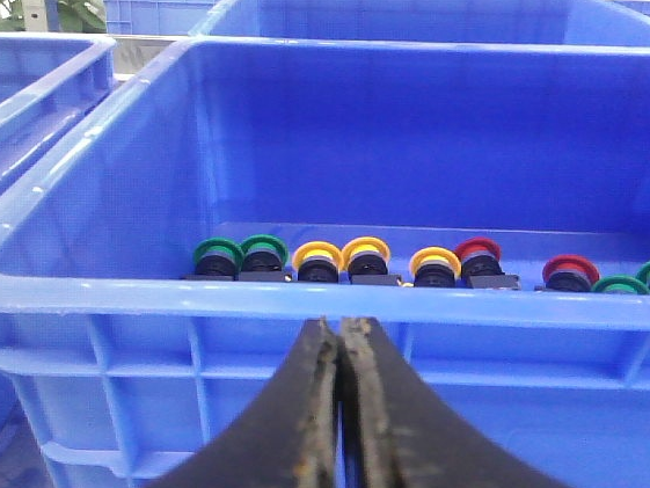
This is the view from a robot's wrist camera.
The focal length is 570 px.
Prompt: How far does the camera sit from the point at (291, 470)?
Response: 6.5 centimetres.

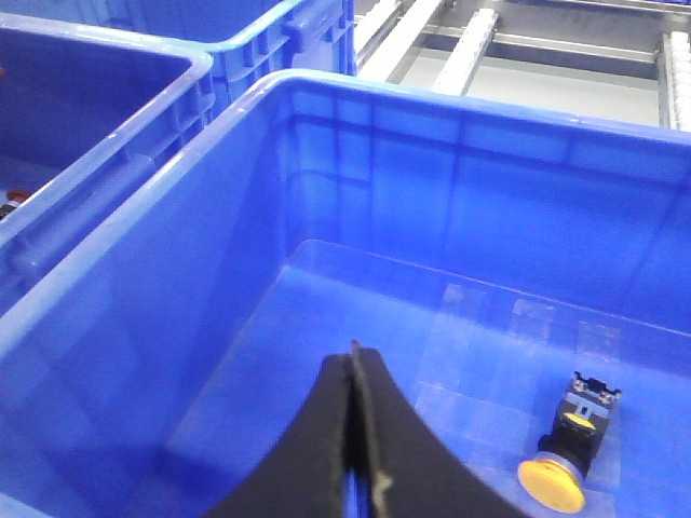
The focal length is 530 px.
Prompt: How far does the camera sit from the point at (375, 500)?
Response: 6.6 centimetres.

